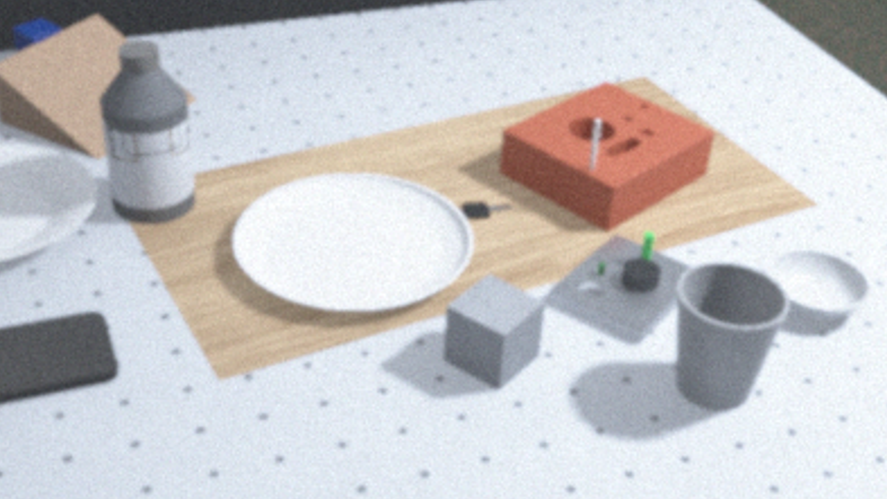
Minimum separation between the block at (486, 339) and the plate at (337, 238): 4.1 centimeters
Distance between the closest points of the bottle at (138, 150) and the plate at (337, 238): 5.1 centimeters
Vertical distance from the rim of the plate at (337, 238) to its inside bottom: 1.1 centimeters
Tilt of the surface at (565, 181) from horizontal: 90 degrees
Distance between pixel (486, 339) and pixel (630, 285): 15.1 centimeters
